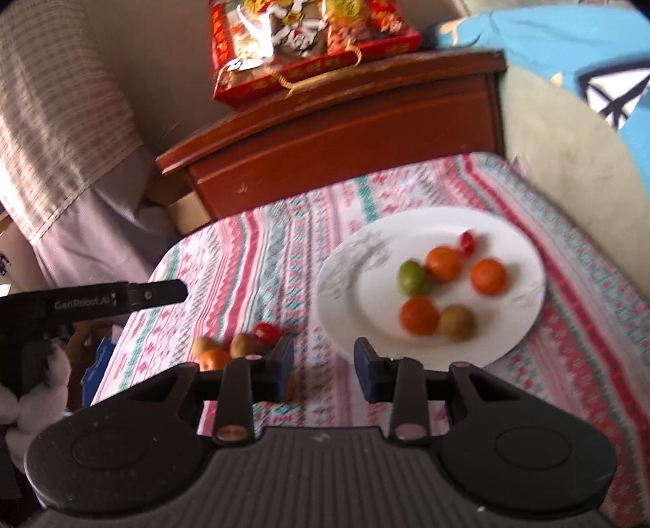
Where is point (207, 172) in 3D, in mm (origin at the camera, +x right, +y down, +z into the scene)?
(-160, -140, 385)

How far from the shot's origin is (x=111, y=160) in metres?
0.470

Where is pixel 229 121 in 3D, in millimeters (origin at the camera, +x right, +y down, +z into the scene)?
(-115, -187, 328)

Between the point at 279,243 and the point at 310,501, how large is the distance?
35.7 cm

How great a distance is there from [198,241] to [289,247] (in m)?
0.168

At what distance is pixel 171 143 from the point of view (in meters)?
0.727

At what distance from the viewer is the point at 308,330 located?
265 millimetres

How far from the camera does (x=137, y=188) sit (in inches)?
20.65

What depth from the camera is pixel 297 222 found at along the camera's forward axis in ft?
1.328

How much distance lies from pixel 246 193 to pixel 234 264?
0.103 meters

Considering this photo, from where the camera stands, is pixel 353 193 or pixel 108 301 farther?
pixel 353 193

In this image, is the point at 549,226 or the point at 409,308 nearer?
the point at 409,308

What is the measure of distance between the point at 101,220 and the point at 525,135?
717 millimetres

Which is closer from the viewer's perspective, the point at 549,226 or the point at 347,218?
the point at 549,226

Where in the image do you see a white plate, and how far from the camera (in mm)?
[365,260], 301 mm

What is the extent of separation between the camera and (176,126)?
0.701 metres

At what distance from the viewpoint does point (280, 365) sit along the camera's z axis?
0.341ft

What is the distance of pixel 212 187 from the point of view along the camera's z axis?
15.76 inches
